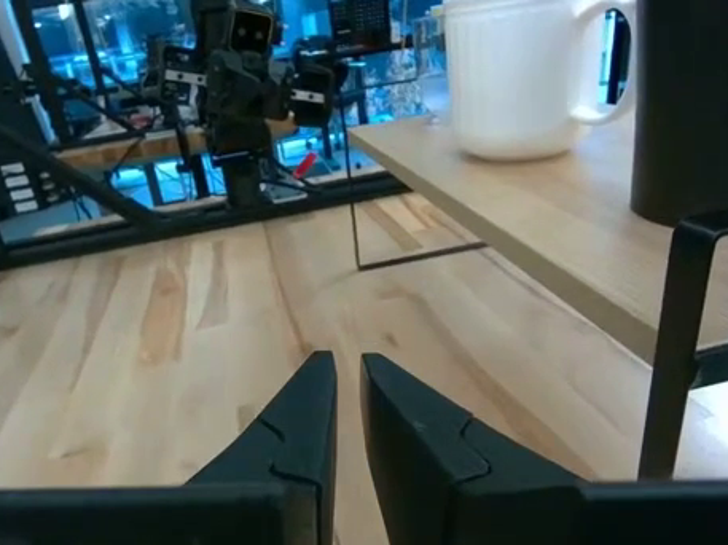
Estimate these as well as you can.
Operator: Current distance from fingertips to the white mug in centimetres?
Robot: I estimate 22.8 cm.
